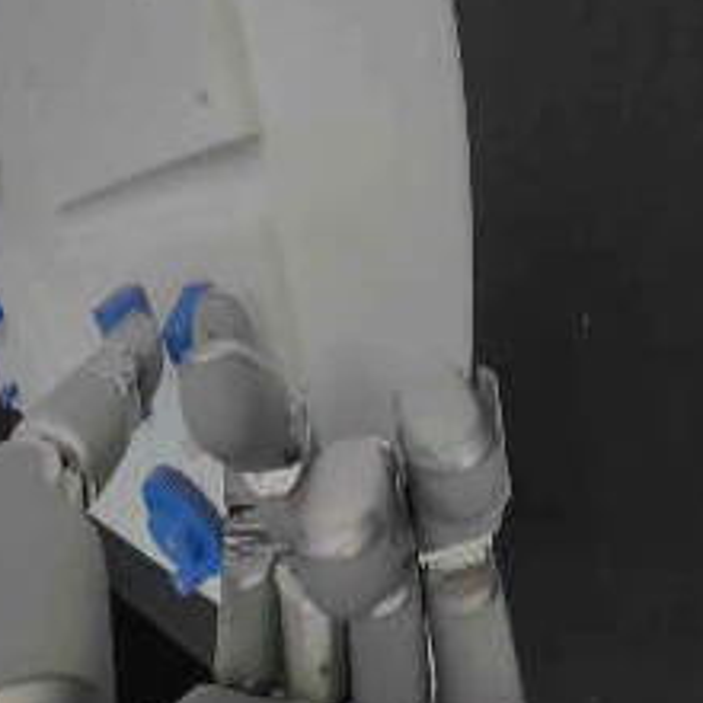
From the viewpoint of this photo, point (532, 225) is 9.8 cm away.
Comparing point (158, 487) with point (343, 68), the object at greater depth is point (158, 487).
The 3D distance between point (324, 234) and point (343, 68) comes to 3.5 cm.
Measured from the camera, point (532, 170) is 9.3 cm away.
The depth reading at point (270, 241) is 11.9 cm.
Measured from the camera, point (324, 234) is 11.6 cm away.
